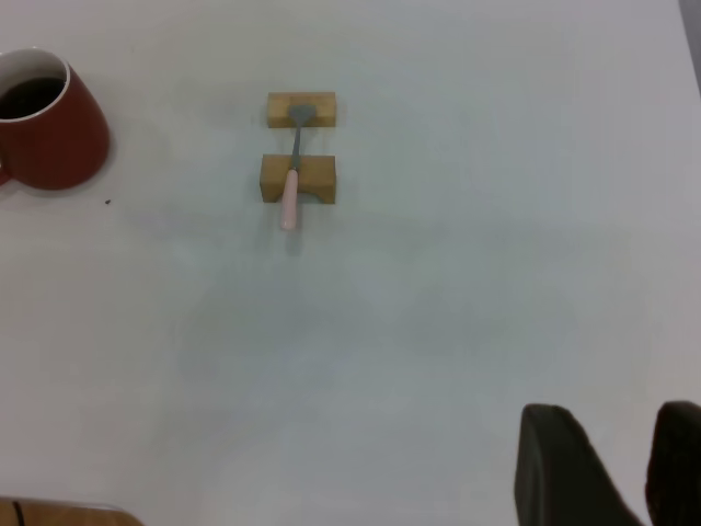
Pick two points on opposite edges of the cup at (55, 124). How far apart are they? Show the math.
Real span ≈ 10.8 cm
Opposite edges: (55, 55), (55, 190)
Span in the image = 190 − 55 = 135 px
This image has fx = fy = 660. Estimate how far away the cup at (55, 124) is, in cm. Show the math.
Distance from the camera = focal length × real span ÷ span in the image = 660 × 10.8 ÷ 135 = 52.8 cm
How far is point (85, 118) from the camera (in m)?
0.542
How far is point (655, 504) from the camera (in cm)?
12.6
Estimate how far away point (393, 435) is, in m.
0.468
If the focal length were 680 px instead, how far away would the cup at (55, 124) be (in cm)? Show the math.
Distance from the camera = focal length × real span ÷ span in the image = 680 × 10.8 ÷ 135 = 54.4 cm
